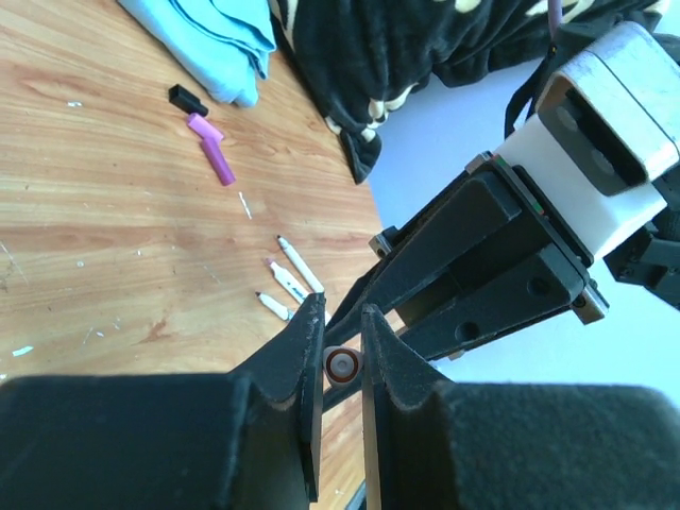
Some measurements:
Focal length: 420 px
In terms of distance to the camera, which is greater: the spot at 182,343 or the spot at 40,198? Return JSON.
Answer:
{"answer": "spot at 182,343"}
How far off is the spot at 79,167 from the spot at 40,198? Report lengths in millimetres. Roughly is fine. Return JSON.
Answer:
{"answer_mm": 33}
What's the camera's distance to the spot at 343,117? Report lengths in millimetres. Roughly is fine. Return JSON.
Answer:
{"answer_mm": 612}
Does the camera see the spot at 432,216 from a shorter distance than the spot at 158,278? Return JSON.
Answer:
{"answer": true}
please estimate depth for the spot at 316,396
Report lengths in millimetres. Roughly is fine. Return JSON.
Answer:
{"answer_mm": 89}
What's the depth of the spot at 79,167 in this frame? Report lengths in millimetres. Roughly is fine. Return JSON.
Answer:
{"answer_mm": 243}
